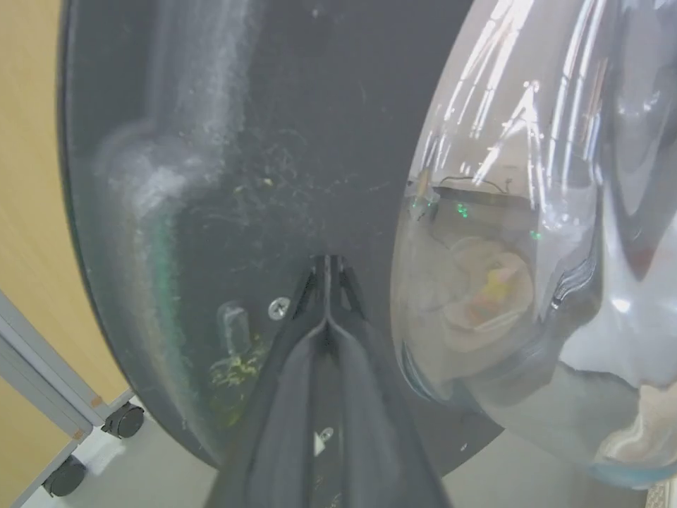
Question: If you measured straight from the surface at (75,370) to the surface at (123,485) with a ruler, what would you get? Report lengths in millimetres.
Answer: Roughly 233 millimetres.

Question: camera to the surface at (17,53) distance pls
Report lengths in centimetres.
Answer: Close to 46.9 centimetres.

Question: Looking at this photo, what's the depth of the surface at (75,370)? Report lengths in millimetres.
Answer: Around 643 millimetres.

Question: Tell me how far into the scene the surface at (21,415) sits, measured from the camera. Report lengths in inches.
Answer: Looks like 23.0 inches.

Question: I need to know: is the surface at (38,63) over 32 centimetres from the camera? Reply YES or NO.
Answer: YES

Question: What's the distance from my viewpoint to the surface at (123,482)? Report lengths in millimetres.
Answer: The camera is 632 millimetres from the surface at (123,482).

